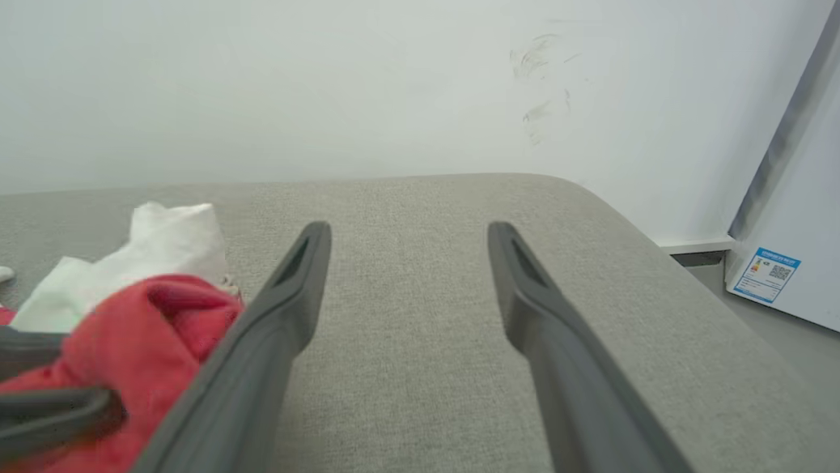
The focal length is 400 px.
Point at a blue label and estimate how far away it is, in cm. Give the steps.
Position in the image: (766, 275)
Edge pixels: (745, 297), (777, 253)
Size in the image = √((777 - 745)² + (297 - 253)²) = 54 px
Physical size ≈ 11.3 cm
Depth = focal length · physical size / size in the image = 400 · 11.3 / 54 = 83.7 cm
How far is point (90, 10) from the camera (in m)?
0.51
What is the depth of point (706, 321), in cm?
28.8
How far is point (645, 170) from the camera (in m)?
0.76
